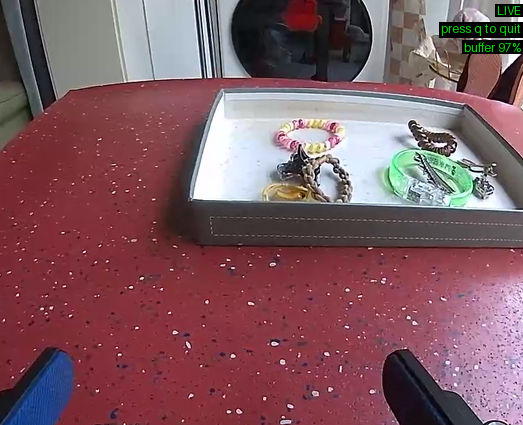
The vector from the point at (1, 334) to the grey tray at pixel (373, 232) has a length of 24.7 centimetres.
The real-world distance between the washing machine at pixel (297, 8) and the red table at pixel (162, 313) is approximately 121.7 centimetres.
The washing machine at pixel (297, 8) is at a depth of 113.3 centimetres.
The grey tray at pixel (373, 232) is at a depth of 23.2 centimetres.
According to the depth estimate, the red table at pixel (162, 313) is 19.9 centimetres from the camera.
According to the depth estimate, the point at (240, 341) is 18.5 centimetres from the camera.
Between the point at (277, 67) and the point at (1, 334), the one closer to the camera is the point at (1, 334).
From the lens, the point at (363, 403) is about 15.6 centimetres away.
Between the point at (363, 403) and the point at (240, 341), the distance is 7.1 centimetres.
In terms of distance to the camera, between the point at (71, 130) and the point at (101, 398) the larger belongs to the point at (71, 130).
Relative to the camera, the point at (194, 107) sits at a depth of 44.3 centimetres.
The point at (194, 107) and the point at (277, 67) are 92.6 centimetres apart.
